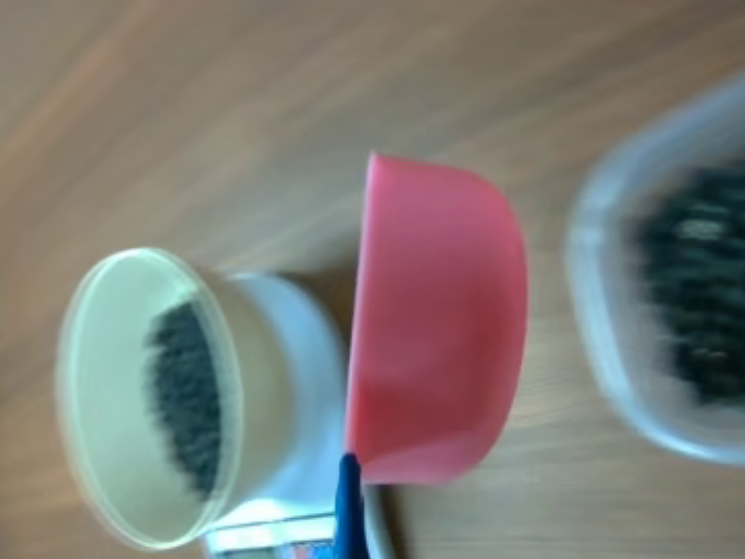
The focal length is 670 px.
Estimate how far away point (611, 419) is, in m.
0.31
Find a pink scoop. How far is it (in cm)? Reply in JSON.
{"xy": [443, 276], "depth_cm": 12.8}
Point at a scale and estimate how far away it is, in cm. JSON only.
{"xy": [270, 547], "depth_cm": 44.0}
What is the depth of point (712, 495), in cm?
28.8
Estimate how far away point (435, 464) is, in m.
0.13
